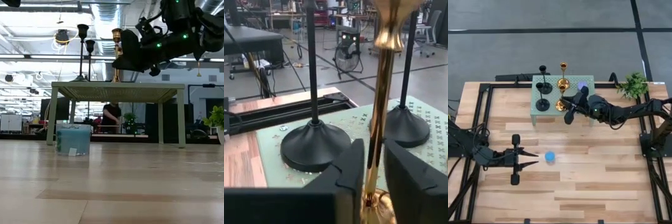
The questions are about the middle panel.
lateral offset of the pale green stand @ (438, 146) from the gripper fingers?
A: 7 centimeters right B: 7 centimeters left
=> A: 7 centimeters right
With 12 centimeters more along my pointing direction, would I still be short of the pale green stand @ (438, 146)?
A: Yes B: No
=> B: No
